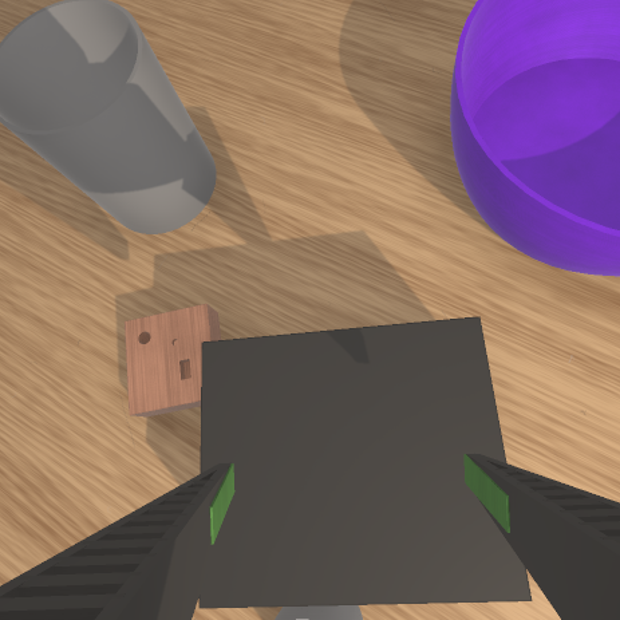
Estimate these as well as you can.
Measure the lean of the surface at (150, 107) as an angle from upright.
0°.

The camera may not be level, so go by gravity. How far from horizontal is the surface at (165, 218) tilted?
90°.

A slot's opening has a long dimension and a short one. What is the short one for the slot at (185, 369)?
0.7 centimetres.

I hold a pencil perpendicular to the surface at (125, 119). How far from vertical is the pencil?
90°.

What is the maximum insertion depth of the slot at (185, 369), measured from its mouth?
0.6 centimetres.

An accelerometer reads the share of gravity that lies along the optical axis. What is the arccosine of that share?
18°.

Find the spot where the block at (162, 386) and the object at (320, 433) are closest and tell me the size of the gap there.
0.7 centimetres.

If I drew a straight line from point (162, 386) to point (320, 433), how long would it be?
11.8 centimetres.

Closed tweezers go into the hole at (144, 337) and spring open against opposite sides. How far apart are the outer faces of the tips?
0.8 centimetres.

